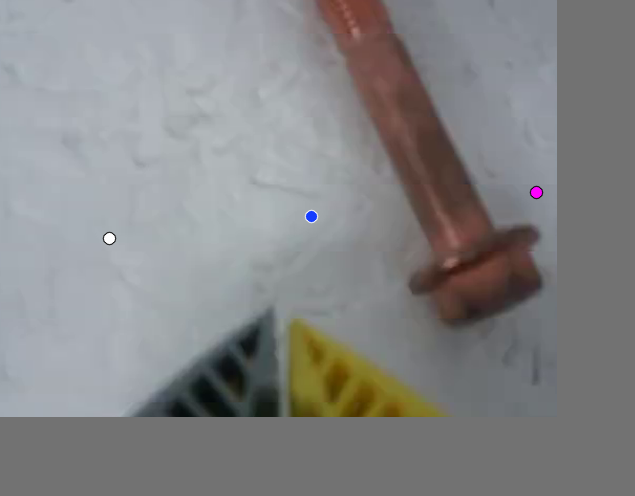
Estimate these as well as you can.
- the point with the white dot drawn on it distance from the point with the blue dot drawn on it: 6.3 centimetres
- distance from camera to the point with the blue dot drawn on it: 14.8 centimetres
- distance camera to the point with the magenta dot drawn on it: 14.9 centimetres
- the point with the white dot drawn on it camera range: 15.2 centimetres
